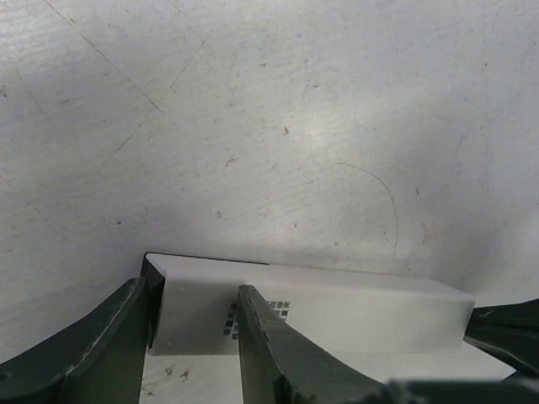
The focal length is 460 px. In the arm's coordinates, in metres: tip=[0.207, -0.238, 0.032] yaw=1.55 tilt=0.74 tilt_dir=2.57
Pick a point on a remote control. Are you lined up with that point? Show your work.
Remote control: at (349, 311)
Going straight down, the gripper lands at: (191, 293)
Offset right in the image ≈ 0.063 m
Offset up in the image ≈ -0.016 m
Image right, in the arm's axes = (cos(yaw), sin(yaw)) = (cos(1.55), sin(1.55)) = (0.021, 1.000)
Image up, in the arm's axes = (-sin(yaw), cos(yaw)) = (-1.000, 0.021)
Move = offset right × image right + offset up × image up = 0.063 × (0.021, 1.000) + (-0.016) × (-1.000, 0.021) = (0.017, 0.063) m
New position = tip + move = (0.207, -0.238) + (0.017, 0.063) = (0.224, -0.175) m
Distance to move = √(0.017² + 0.063²) = 0.065 m
Lined up (within 0.02 m)? 0.065 ≥ 0.02, so no
